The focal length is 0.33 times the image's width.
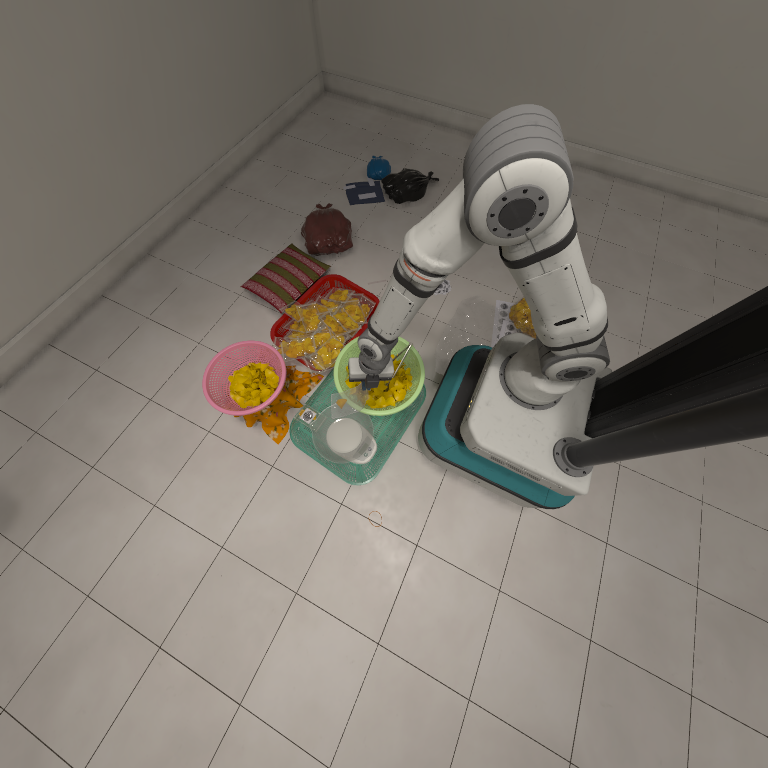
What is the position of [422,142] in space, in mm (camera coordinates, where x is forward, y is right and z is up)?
(1882, 253, 1588)

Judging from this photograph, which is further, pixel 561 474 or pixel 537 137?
pixel 561 474

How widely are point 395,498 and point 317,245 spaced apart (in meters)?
1.227

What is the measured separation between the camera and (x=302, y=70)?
1.877 meters

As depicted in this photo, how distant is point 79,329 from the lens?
51.21 inches

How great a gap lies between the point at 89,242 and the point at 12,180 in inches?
10.80

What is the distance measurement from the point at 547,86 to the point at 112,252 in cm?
243.9

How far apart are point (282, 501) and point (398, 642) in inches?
22.89

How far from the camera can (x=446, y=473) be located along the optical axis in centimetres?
108.9

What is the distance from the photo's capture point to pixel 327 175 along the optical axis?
1.739 meters

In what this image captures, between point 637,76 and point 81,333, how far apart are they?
294.7cm

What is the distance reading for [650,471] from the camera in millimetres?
1105

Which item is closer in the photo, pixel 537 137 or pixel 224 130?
pixel 537 137

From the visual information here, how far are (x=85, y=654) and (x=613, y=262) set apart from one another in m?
2.653

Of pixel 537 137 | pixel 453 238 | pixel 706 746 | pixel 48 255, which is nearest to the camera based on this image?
pixel 537 137

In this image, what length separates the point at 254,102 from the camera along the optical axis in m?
1.674

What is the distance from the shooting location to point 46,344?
1.264 m

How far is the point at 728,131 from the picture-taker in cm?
145.0

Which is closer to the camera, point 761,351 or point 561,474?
point 761,351

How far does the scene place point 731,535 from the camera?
1.025 m

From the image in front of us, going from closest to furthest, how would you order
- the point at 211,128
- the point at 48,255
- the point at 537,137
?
the point at 537,137
the point at 48,255
the point at 211,128

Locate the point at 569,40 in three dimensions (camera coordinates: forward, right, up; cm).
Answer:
(143.4, 92.9, 172.1)

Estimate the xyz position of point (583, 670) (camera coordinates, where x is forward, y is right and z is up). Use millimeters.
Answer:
(876, 610, -877)
